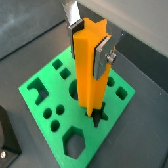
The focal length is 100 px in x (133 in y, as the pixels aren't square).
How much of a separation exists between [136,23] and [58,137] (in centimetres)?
22.0

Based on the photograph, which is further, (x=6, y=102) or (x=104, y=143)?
(x=6, y=102)

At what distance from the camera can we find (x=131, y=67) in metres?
0.38

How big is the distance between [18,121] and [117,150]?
0.28 metres

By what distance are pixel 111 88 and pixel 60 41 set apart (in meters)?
0.28

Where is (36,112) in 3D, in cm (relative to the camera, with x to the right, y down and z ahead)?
(-11.3, 5.3, 25.3)

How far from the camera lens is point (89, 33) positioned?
0.13 meters

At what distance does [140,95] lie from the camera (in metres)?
0.33

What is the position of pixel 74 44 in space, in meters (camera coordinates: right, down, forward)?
(-0.010, -0.038, 0.130)

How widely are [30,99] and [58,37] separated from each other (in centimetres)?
25.9

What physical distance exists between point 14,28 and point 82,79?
1.293 ft

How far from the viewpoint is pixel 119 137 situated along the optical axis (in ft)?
0.90

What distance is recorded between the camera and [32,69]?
14.68 inches

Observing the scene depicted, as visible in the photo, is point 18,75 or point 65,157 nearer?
point 65,157

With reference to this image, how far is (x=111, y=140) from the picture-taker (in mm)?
272

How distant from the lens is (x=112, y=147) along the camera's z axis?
0.26 m

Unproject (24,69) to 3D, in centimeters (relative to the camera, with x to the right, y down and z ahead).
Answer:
(-21.3, -3.9, 37.3)

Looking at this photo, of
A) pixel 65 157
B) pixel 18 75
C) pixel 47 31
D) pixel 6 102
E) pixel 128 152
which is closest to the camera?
pixel 65 157

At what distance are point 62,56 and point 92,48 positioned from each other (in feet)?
0.78

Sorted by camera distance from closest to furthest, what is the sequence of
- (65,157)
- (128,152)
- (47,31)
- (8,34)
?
(65,157), (128,152), (8,34), (47,31)

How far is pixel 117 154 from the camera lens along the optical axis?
0.846 ft

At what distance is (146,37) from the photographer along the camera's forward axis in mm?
67

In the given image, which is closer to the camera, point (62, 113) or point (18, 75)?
point (62, 113)
